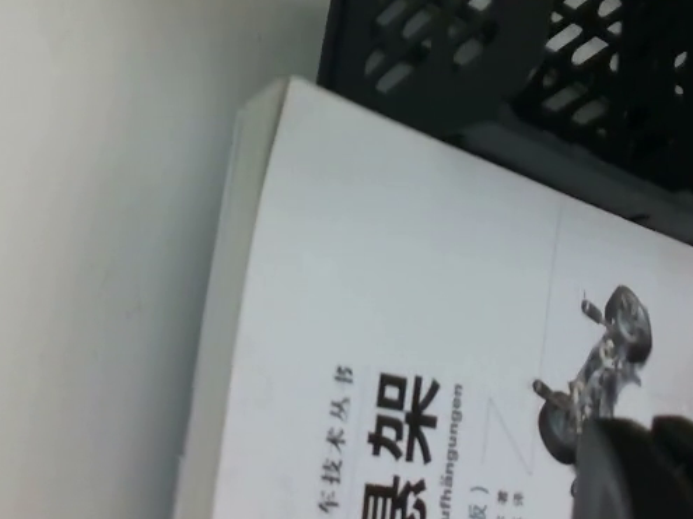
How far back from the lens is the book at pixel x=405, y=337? 0.26 m.
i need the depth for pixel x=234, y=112 0.32 m.
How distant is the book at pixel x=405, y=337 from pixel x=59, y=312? 0.11 m.
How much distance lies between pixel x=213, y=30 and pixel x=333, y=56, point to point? 0.05 m.
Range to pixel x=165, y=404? 0.29 m.
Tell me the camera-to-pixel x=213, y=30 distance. 0.32 m.
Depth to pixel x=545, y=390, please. 0.29 m.
